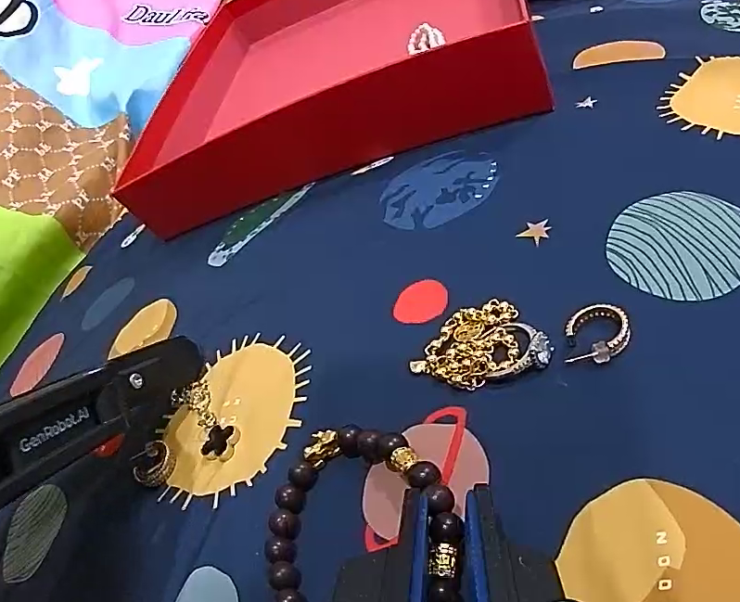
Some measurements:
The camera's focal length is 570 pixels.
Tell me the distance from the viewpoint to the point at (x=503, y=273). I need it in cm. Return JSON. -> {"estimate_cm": 18.2}
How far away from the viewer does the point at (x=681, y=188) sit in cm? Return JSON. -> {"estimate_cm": 17.2}
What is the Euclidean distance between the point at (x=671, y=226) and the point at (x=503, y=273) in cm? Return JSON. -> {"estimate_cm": 5.7}
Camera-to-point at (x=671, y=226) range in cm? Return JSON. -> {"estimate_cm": 16.1}
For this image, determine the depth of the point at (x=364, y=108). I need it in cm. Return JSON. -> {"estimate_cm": 25.3}
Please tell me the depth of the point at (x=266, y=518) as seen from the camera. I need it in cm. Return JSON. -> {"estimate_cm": 15.5}
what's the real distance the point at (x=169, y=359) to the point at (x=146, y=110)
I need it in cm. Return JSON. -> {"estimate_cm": 36.3}
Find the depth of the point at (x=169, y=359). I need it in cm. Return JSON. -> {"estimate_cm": 20.2}
